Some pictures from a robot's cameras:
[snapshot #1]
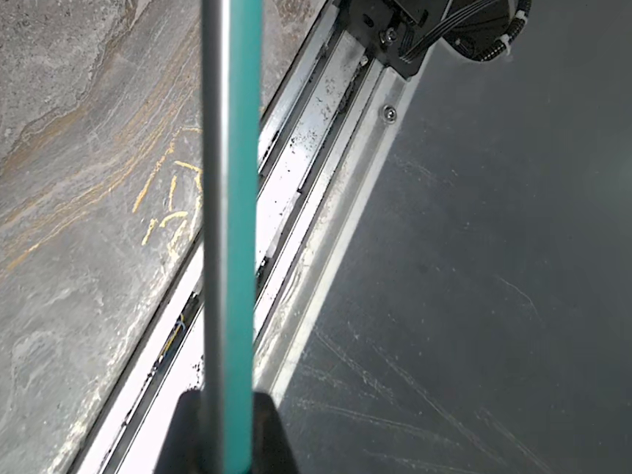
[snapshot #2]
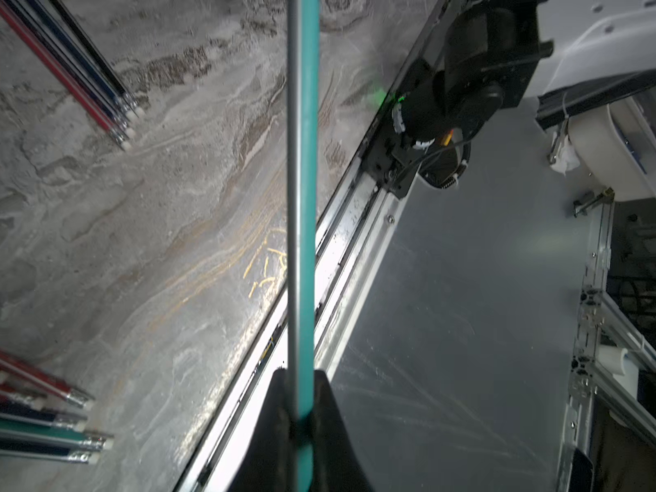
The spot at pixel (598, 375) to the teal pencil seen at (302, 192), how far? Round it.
The teal pencil seen at (302, 192) lies at a distance from the spot at pixel (598, 375) of about 66 cm.
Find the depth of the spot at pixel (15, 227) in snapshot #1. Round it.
The z-distance from the camera to the spot at pixel (15, 227) in snapshot #1 is 22 cm.
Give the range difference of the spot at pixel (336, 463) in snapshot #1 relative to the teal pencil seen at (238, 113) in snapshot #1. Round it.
The spot at pixel (336, 463) in snapshot #1 sits deeper in the scene than the teal pencil seen at (238, 113) in snapshot #1, by 27 cm.
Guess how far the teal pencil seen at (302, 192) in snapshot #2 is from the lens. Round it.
The teal pencil seen at (302, 192) in snapshot #2 appears at a camera distance of 6 cm.
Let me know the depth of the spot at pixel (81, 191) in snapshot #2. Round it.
The z-distance from the camera to the spot at pixel (81, 191) in snapshot #2 is 19 cm.
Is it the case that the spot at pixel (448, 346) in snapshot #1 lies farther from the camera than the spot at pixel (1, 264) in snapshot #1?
yep
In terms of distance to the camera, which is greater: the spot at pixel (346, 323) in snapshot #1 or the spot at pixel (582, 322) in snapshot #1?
Given the spot at pixel (346, 323) in snapshot #1 and the spot at pixel (582, 322) in snapshot #1, the farther one from the lens is the spot at pixel (582, 322) in snapshot #1.
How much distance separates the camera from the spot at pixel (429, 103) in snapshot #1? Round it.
The range from the camera to the spot at pixel (429, 103) in snapshot #1 is 36 cm.
